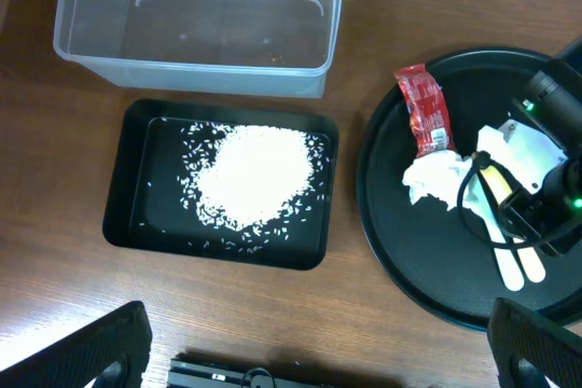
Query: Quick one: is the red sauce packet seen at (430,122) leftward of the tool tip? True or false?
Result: False
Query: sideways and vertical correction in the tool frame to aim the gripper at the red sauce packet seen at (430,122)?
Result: Right by 13.4 cm / down by 3.9 cm
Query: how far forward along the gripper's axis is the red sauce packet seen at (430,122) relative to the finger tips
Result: ~35.9 cm
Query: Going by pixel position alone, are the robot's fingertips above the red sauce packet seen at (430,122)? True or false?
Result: False
